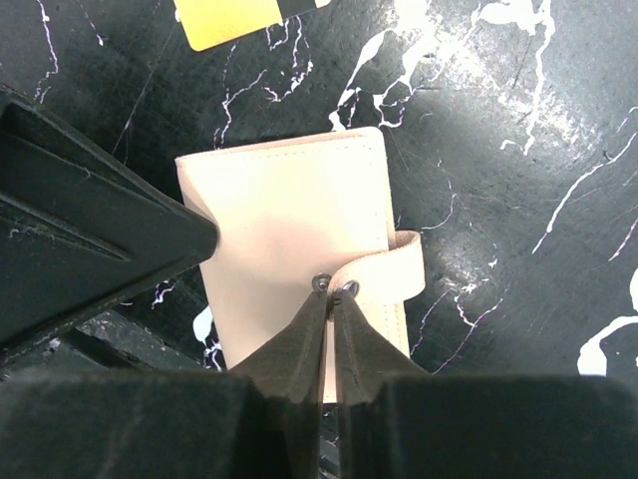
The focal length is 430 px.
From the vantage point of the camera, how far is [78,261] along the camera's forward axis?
121mm

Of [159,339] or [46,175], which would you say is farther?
[159,339]

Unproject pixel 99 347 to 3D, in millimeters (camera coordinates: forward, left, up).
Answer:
(219, 110, -54)

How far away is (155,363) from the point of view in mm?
213

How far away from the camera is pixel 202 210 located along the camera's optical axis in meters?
0.165

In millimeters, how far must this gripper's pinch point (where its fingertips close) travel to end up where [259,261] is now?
34

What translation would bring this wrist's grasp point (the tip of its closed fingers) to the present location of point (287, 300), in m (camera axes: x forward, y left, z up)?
(0.022, 0.016, -0.004)

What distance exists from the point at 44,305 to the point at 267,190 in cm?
7.7

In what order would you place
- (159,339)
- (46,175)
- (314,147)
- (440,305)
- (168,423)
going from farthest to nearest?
(159,339) → (440,305) → (314,147) → (46,175) → (168,423)

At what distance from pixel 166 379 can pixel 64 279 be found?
102 millimetres

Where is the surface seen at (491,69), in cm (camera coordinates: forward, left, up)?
(14.8, -6.0, 5.9)

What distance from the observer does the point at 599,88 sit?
0.477 ft

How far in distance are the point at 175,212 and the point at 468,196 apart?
0.349 ft

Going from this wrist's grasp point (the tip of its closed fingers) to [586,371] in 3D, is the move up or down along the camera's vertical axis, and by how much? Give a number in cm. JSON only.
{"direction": "down", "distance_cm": 3.6}

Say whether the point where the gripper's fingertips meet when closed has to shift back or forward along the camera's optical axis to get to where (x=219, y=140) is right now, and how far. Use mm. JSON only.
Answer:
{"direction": "forward", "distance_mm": 20}

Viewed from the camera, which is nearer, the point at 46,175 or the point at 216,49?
the point at 46,175

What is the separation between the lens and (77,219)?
123 mm

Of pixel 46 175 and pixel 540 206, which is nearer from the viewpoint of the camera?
pixel 46 175

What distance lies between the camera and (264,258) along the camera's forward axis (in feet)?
0.546

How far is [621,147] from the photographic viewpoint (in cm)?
15.0

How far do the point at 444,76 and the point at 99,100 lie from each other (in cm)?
13.1

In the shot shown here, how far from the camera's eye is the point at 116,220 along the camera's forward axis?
13.1 cm

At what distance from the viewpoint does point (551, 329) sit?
17.5 cm

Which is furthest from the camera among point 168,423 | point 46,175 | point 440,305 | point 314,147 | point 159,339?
point 159,339

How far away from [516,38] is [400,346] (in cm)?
11.9

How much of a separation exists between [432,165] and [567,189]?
0.051 meters

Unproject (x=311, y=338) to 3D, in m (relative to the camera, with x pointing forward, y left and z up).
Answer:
(0.099, 0.002, -0.023)
